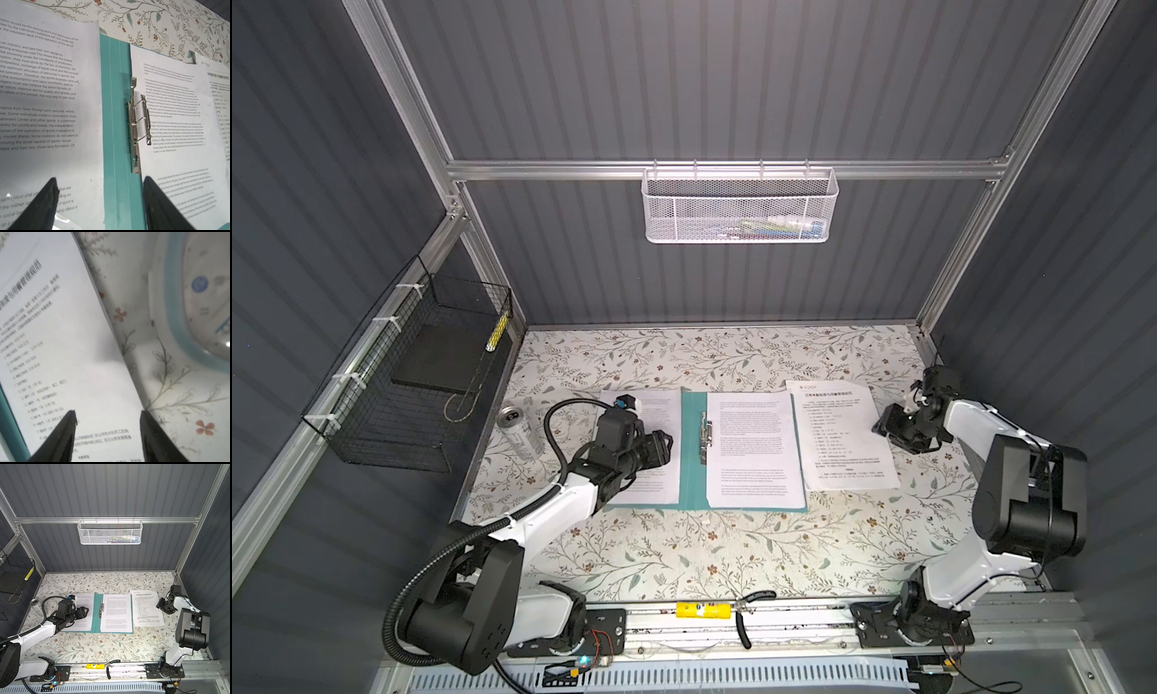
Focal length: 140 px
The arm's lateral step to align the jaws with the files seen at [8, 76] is 0.100 m left.
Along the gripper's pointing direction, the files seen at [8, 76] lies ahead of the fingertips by 0.092 m.
